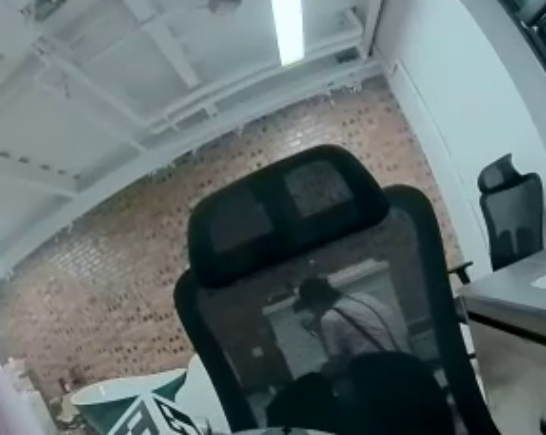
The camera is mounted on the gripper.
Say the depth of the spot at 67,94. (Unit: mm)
1710 mm.

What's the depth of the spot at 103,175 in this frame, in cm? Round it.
The camera is 306 cm from the spot at 103,175.

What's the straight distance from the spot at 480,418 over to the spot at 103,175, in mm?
Roughly 3625 mm in a straight line.

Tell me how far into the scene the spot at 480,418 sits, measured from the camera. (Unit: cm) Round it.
34 cm from the camera.

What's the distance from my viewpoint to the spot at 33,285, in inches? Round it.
About 118 in from the camera.

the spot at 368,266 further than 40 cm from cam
yep

